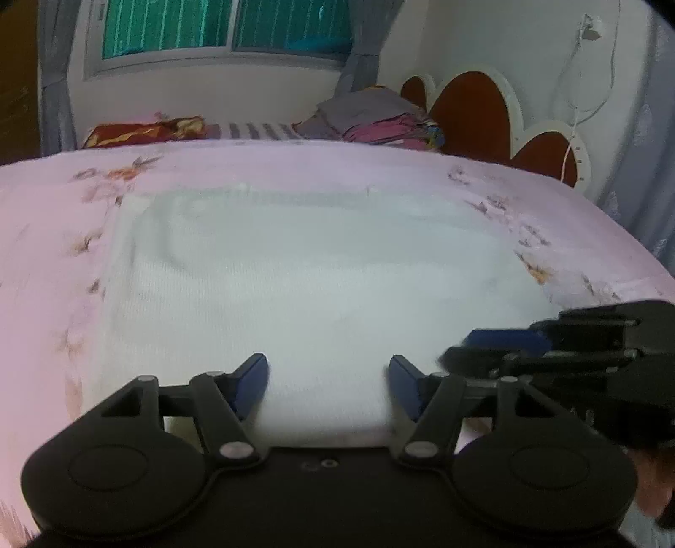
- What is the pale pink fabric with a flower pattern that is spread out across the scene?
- It is a floral bedsheet.
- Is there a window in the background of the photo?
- Yes, there is a window in the background.
- Work out how far the spot at pixel (x=500, y=405) is from the white garment located at (x=320, y=278). No need to be exact.
- ~17 cm
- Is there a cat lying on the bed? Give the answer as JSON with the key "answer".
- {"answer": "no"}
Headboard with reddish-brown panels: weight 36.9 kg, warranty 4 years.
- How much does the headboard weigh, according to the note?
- 36.9 kg
